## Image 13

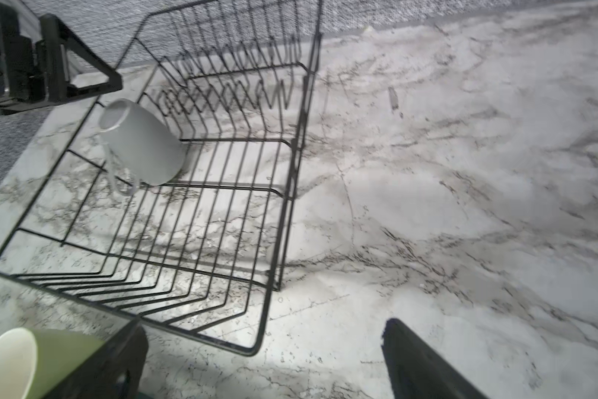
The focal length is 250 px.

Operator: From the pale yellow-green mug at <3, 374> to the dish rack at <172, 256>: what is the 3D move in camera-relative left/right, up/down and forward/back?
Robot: Right 13.3 cm, then up 8.8 cm, then forward 10.6 cm
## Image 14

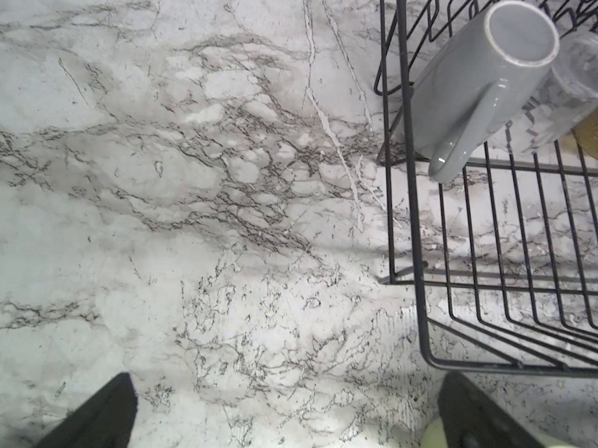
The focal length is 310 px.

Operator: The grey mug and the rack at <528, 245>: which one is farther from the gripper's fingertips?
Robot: The rack
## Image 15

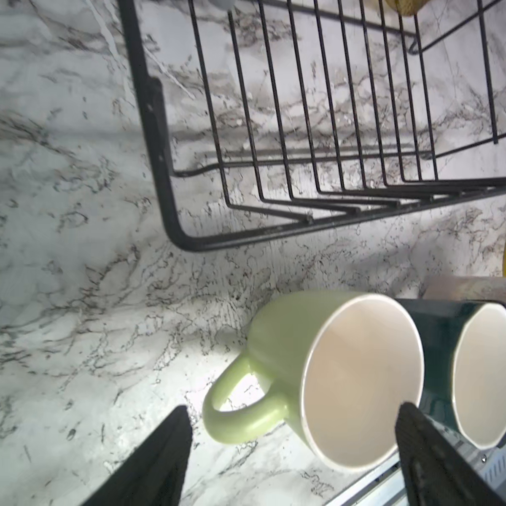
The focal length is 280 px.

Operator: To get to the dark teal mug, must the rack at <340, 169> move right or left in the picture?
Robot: Right
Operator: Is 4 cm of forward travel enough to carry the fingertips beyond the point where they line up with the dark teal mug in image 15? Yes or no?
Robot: No
